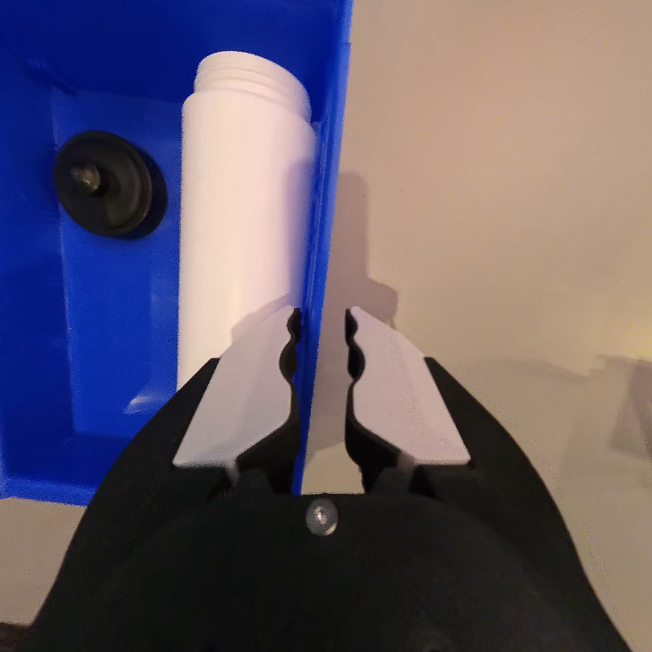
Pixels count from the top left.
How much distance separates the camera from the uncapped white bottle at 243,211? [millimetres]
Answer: 132 mm
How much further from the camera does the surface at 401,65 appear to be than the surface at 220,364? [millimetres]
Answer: 88 mm
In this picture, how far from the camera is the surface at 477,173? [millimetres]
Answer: 192 mm
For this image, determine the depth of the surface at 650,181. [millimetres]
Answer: 191 mm
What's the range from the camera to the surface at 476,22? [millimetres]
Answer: 175 mm
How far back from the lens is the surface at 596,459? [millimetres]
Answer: 259 mm
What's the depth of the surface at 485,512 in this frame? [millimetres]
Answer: 54 mm
